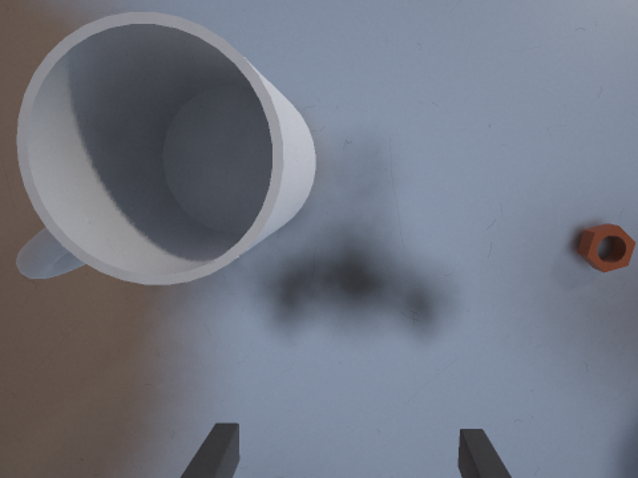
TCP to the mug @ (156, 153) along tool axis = 0.056 metres
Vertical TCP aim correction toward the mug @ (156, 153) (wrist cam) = up
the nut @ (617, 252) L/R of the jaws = right
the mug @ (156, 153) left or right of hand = left
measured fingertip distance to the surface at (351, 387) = 0.067 metres
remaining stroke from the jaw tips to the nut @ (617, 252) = 0.060 metres
